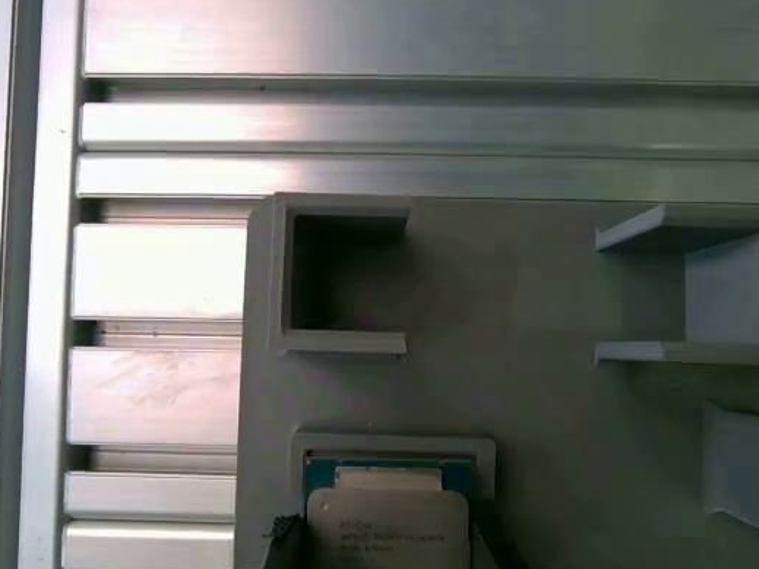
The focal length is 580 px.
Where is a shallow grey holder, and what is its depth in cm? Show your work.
Location: (739, 252)
Edges: (697, 206), (697, 362)
Size in the image = 362 - 206 = 156 px
Real size ≈ 3.8 cm
Depth = focal length * real size / size in the image = 580 * 3.8 / 156 = 14.1 cm
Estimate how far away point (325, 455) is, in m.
0.159
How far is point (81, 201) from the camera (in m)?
0.191
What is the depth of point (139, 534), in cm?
18.4
